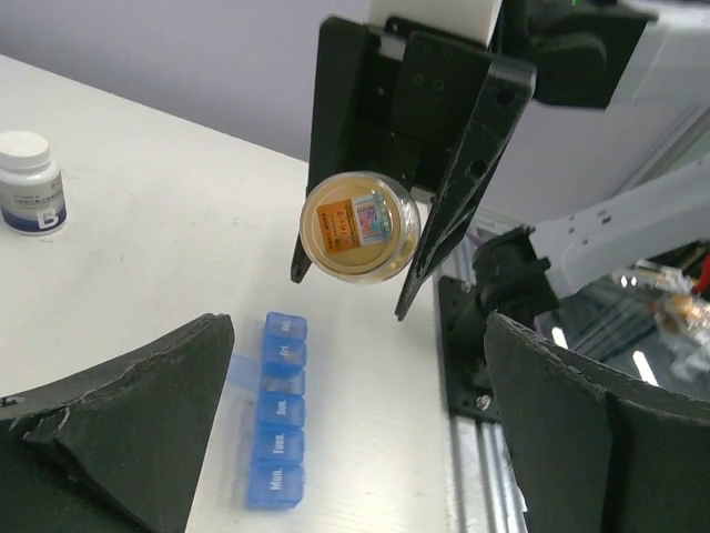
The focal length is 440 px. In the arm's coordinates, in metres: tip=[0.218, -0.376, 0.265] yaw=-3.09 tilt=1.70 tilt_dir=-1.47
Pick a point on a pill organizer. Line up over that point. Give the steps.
Pill organizer: at (277, 480)
Spot straight below the gripper: below the picture
Error right in the picture ≈ 0.011 m
Error up in the picture ≈ 0.031 m
Picture right, in the arm's axes = (cos(yaw), sin(yaw)) = (cos(-3.09), sin(-3.09)) = (-0.999, -0.052)
Picture up, in the arm's axes = (-sin(yaw), cos(yaw)) = (0.052, -0.999)
Move = error right × picture right + error up × picture up = 0.011 × (-0.999, -0.052) + 0.031 × (0.052, -0.999) = (-0.009, -0.032) m
Goal = tip + move = (0.218, -0.376) + (-0.009, -0.032) = (0.209, -0.408) m
Distance to move = √((-0.009)² + (-0.032)²) = 0.033 m
Lined up before moving (within 0.02 m)? 0.033 ≥ 0.02, so no
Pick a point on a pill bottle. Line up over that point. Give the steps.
Pill bottle: at (33, 208)
Spot straight below the gripper: below the picture
Error right in the picture ≈ -0.247 m
Error up in the picture ≈ 0.224 m
Picture right, in the arm's axes = (cos(yaw), sin(yaw)) = (cos(-3.09), sin(-3.09)) = (-0.999, -0.052)
Picture up, in the arm's axes = (-sin(yaw), cos(yaw)) = (0.052, -0.999)
Move = error right × picture right + error up × picture up = -0.247 × (-0.999, -0.052) + 0.224 × (0.052, -0.999) = (0.258, -0.211) m
Goal = tip + move = (0.218, -0.376) + (0.258, -0.211) = (0.476, -0.587) m
Distance to move = √(0.258² + (-0.211)²) = 0.333 m
Lined up before moving (within 0.02 m)? 0.333 ≥ 0.02, so no
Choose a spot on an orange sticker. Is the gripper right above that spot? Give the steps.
Orange sticker: at (336, 219)
Spot straight below the gripper: below the picture
Error right in the picture ≈ -0.013 m
Error up in the picture ≈ 0.032 m
Picture right, in the arm's axes = (cos(yaw), sin(yaw)) = (cos(-3.09), sin(-3.09)) = (-0.999, -0.052)
Picture up, in the arm's axes = (-sin(yaw), cos(yaw)) = (0.052, -0.999)
Move = error right × picture right + error up × picture up = -0.013 × (-0.999, -0.052) + 0.032 × (0.052, -0.999) = (0.015, -0.031) m
Goal = tip + move = (0.218, -0.376) + (0.015, -0.031) = (0.233, -0.407) m
Distance to move = √(0.015² + (-0.031)²) = 0.034 m
Lined up (within 0.02 m)? 0.034 ≥ 0.02, so no
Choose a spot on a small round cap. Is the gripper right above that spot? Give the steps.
Small round cap: at (23, 149)
Spot straight below the gripper: below the picture
Error right in the picture ≈ -0.253 m
Error up in the picture ≈ 0.235 m
Picture right, in the arm's axes = (cos(yaw), sin(yaw)) = (cos(-3.09), sin(-3.09)) = (-0.999, -0.052)
Picture up, in the arm's axes = (-sin(yaw), cos(yaw)) = (0.052, -0.999)
Move = error right × picture right + error up × picture up = -0.253 × (-0.999, -0.052) + 0.235 × (0.052, -0.999) = (0.265, -0.222) m
Goal = tip + move = (0.218, -0.376) + (0.265, -0.222) = (0.483, -0.598) m
Distance to move = √(0.265² + (-0.222)²) = 0.346 m
Lined up (within 0.02 m)? 0.346 ≥ 0.02, so no
